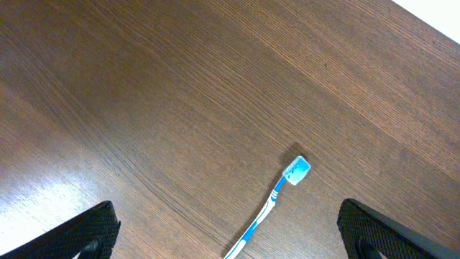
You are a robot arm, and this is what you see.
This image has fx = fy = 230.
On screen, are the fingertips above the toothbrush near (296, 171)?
no
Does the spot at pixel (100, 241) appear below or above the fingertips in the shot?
below
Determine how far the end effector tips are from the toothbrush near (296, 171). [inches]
9.4
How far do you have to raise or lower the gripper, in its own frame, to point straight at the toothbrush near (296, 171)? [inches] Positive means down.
4.6
